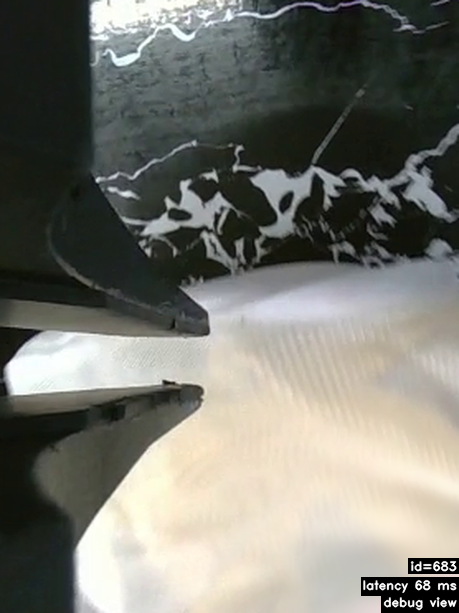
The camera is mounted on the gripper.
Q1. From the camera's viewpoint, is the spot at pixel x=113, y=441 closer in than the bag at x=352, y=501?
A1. Yes.

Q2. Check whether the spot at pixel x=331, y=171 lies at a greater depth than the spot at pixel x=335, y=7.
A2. Yes.

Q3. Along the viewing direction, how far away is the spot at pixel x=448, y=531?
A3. 20.4 cm from the camera.

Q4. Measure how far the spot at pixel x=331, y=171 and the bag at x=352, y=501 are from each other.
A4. Approximately 11.4 cm.

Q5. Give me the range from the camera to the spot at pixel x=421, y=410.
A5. About 18.7 cm from the camera.

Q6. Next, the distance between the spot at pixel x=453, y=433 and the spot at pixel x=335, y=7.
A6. It's about 13.3 cm.

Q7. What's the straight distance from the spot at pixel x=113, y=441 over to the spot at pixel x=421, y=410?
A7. roughly 12.3 cm

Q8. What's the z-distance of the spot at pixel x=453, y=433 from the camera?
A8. About 19.1 cm from the camera.

